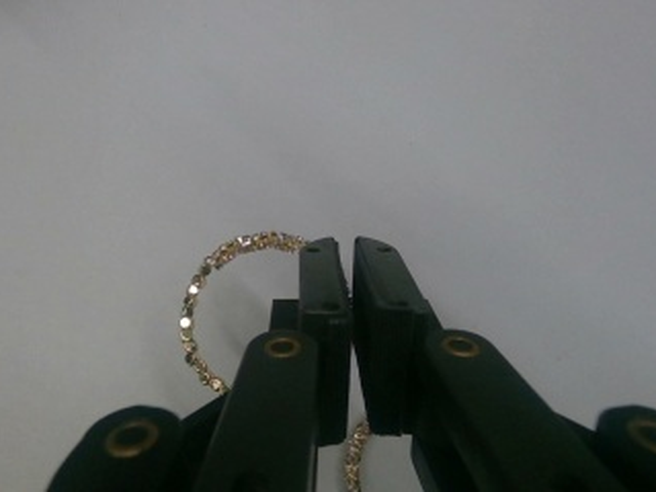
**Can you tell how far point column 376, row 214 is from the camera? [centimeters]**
I'd say 16.2 centimeters.

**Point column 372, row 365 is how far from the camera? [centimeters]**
7.7 centimeters from the camera.

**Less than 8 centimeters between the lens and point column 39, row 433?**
no

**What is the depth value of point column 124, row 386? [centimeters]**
13.1 centimeters.

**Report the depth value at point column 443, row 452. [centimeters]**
6.6 centimeters from the camera.

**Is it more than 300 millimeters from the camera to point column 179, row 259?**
no

